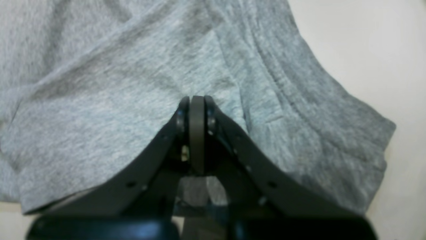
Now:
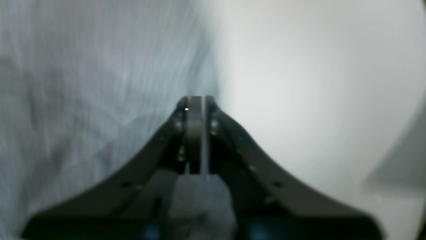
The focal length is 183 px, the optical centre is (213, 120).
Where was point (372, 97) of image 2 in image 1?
out of view
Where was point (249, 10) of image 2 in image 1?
out of view
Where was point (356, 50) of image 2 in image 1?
out of view
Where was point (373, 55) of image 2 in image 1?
out of view
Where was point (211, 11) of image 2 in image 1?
out of view
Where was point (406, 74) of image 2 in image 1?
out of view
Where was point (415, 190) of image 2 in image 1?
out of view
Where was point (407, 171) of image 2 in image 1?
out of view
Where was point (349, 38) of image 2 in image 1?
out of view
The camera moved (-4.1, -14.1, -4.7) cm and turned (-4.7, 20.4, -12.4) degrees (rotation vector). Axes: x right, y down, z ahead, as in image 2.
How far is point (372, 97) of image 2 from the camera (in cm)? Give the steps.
Match in image 1: out of view, so can't triangulate
Depth ≈ 18.1 cm
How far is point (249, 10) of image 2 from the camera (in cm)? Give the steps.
Match in image 1: out of view, so can't triangulate
Depth ≈ 15.2 cm
